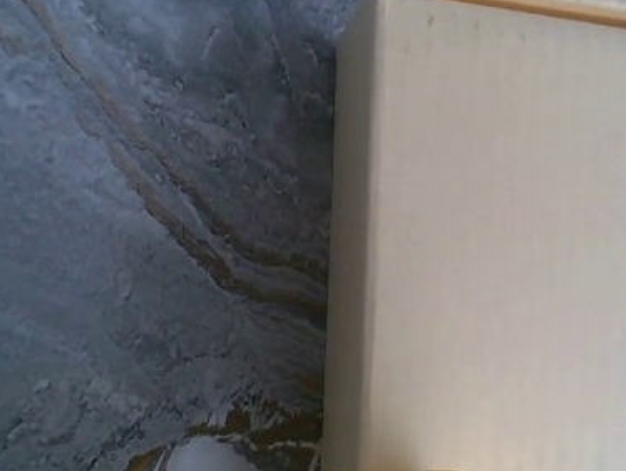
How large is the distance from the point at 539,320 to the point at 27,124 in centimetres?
7.7

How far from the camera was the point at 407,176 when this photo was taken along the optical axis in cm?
9.2

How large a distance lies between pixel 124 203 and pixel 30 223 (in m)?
0.014

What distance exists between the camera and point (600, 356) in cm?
10.1

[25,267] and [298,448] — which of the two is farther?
[298,448]

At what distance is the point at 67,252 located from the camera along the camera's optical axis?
9.3 centimetres

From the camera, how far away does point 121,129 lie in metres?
0.099

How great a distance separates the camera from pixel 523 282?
0.097 m

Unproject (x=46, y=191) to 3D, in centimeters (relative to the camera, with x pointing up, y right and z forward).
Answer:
(0.6, -3.5, 9.1)

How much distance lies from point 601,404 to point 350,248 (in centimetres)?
4.7

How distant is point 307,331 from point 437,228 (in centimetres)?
4.3

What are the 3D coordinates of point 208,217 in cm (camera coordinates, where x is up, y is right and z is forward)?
(0.3, -1.7, 11.0)

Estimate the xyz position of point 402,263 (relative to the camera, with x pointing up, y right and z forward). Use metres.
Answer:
(-0.004, 0.013, 0.091)

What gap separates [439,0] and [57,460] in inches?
3.27

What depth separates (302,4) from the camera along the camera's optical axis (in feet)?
0.412

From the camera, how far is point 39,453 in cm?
9.0

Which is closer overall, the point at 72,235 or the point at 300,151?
the point at 72,235

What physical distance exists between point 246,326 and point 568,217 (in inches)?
2.24

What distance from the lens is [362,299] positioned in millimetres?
92

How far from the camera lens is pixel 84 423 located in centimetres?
9.4
